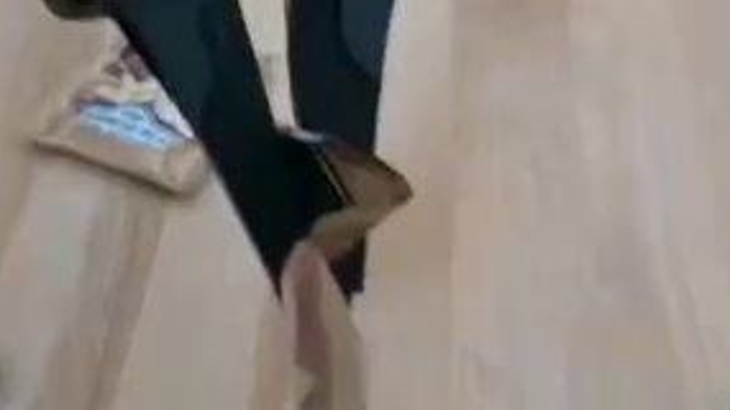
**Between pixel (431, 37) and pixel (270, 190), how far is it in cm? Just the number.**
23.9

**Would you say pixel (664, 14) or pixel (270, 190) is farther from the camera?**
pixel (664, 14)

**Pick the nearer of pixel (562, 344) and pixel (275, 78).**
pixel (562, 344)

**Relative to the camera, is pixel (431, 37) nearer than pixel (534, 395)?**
No

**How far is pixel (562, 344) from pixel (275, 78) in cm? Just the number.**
14.3

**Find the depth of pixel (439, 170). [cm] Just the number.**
29.9

